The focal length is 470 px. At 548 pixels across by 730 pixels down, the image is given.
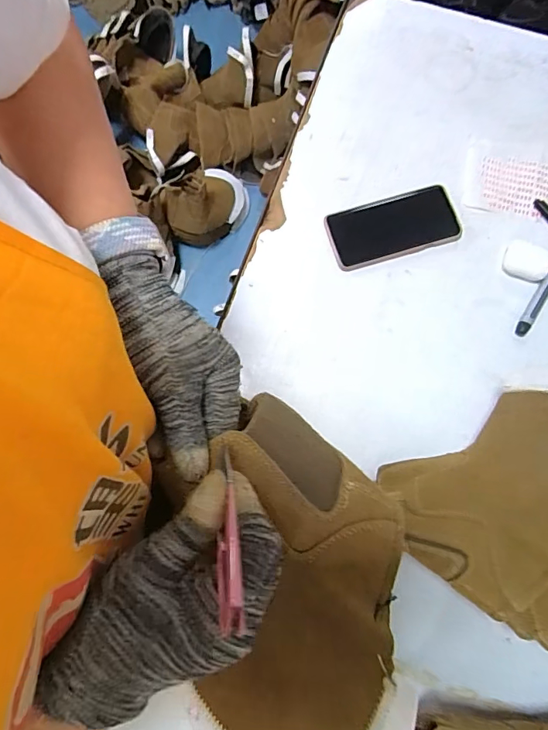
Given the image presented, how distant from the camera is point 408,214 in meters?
0.608

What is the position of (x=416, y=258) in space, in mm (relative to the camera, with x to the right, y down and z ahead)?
(181, -136, 597)

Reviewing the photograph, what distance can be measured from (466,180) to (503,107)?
0.136m

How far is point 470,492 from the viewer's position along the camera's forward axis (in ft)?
1.503

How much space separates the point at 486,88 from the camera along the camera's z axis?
652mm

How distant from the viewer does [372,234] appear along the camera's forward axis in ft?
1.964

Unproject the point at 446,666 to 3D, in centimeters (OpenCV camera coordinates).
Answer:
(18.4, 32.1, 51.2)

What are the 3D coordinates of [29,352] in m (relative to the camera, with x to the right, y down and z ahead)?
(-0.092, -0.005, 0.173)

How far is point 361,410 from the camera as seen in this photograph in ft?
1.818

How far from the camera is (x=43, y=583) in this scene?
19.9 centimetres

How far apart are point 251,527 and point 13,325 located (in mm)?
148

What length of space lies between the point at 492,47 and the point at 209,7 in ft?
4.865

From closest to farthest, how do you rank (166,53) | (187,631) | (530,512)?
(187,631) → (530,512) → (166,53)

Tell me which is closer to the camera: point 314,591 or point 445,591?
point 314,591

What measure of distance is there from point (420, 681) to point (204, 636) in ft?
1.292

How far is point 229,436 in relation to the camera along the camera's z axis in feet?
0.949

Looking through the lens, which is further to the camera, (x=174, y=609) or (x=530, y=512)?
(x=530, y=512)

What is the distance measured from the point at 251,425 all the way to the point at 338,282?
33.8cm

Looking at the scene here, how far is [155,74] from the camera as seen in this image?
1.411m

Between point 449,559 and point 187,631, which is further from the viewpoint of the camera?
point 449,559

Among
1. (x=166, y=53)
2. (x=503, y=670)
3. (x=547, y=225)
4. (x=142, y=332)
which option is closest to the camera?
(x=142, y=332)

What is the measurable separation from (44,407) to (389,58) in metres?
0.701

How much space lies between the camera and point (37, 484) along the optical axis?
0.605ft
